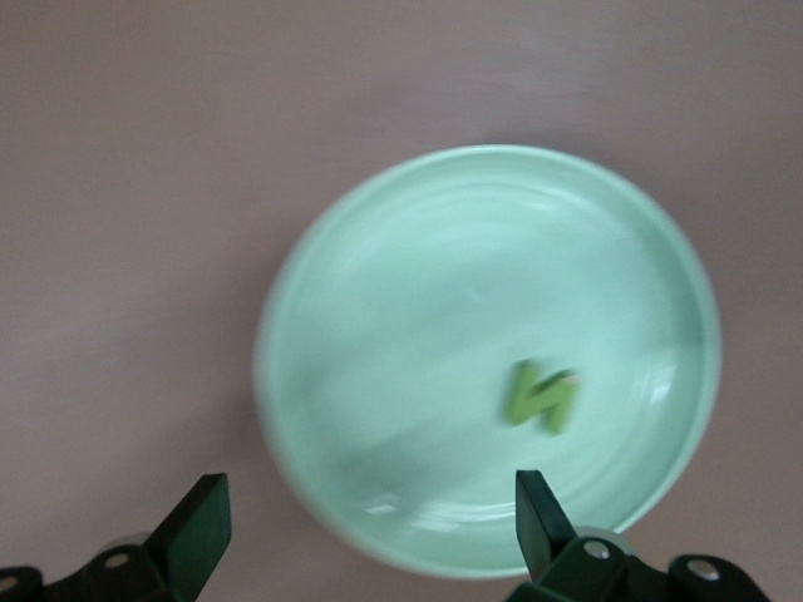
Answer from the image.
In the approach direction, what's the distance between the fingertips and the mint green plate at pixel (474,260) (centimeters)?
6.7 cm
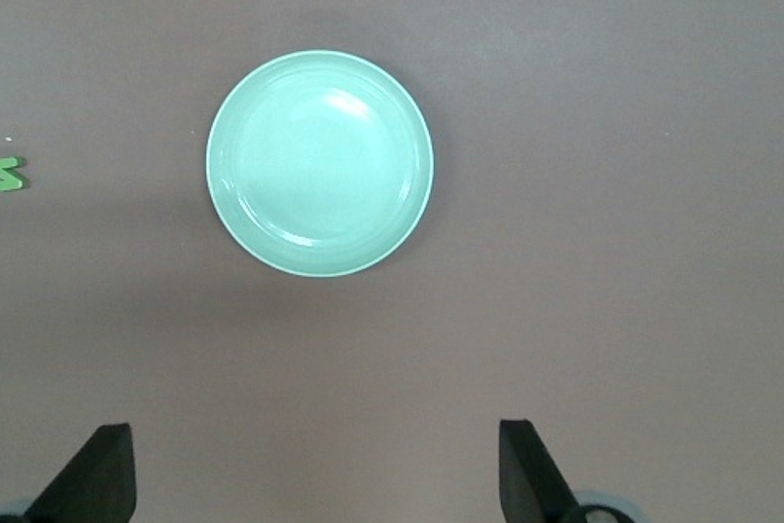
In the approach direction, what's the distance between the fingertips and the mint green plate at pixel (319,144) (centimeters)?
40.4 cm
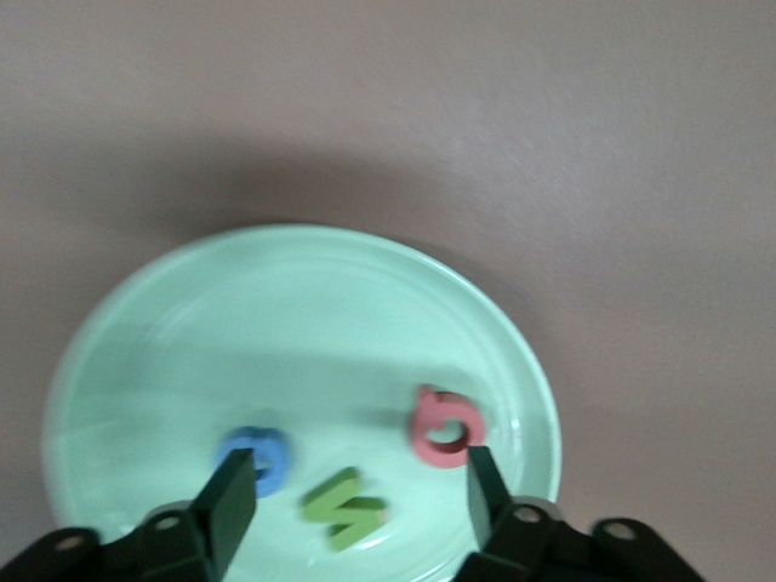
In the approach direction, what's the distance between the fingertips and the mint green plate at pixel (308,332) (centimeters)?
3.2 cm
